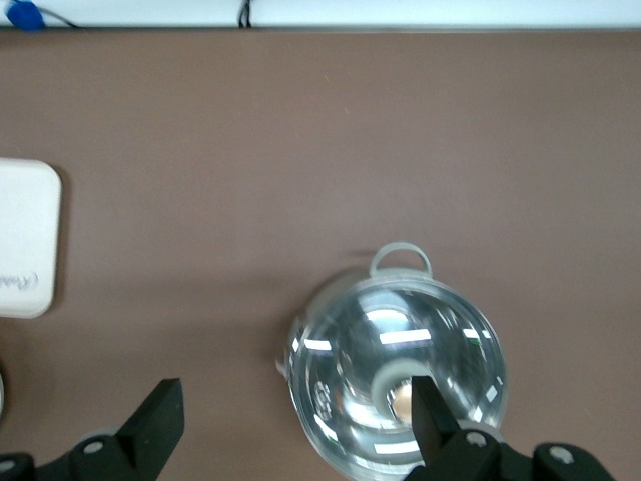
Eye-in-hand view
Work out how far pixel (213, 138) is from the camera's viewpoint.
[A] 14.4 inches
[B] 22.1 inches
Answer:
[B] 22.1 inches
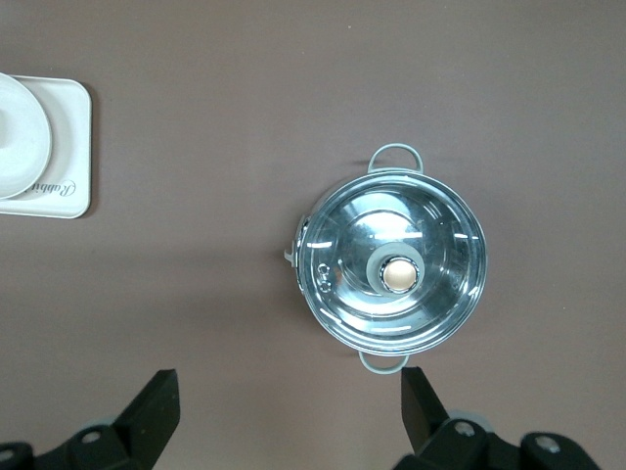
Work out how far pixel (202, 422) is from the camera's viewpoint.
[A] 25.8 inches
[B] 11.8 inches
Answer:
[A] 25.8 inches
